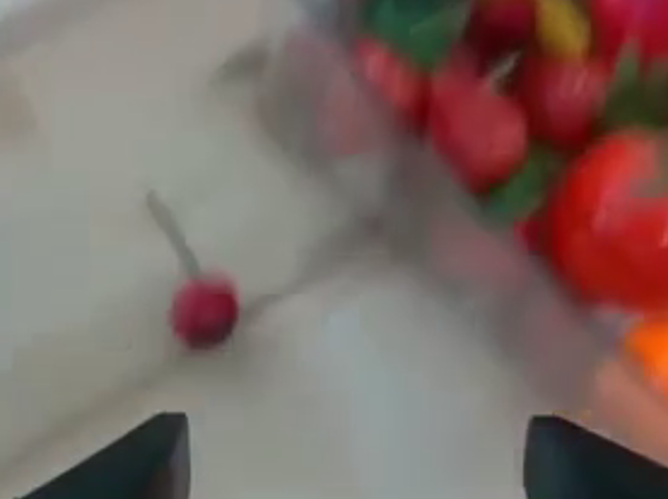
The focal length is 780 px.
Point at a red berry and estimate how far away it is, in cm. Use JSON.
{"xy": [203, 312], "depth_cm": 23.0}
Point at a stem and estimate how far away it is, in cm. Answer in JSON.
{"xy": [162, 210], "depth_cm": 24.5}
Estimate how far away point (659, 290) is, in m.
0.219
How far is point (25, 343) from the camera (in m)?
0.237
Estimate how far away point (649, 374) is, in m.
0.224
